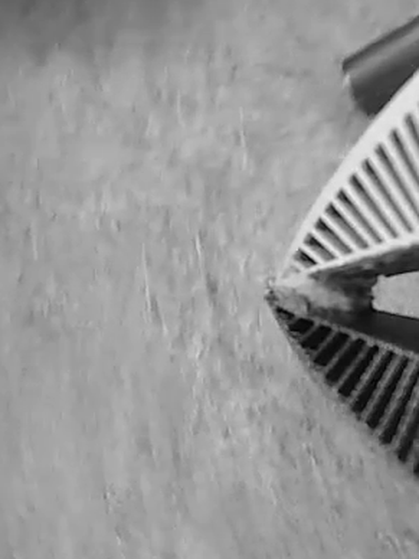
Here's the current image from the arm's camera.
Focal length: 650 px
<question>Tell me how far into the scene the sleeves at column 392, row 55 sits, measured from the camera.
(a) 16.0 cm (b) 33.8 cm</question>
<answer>a</answer>
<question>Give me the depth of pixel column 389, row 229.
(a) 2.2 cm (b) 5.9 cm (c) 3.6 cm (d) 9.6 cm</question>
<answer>d</answer>
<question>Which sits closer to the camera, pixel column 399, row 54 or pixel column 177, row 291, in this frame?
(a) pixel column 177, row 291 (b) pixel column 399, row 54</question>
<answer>b</answer>
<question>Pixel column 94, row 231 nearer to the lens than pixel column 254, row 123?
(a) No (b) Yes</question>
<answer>a</answer>
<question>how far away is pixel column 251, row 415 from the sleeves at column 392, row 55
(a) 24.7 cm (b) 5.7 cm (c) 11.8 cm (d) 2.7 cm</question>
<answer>c</answer>
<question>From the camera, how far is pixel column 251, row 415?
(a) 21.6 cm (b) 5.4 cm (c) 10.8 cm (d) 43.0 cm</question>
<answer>a</answer>
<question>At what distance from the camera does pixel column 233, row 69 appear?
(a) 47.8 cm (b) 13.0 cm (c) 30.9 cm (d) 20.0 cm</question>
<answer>d</answer>
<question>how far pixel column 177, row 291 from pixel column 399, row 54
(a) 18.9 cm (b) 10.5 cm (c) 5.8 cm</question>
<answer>b</answer>
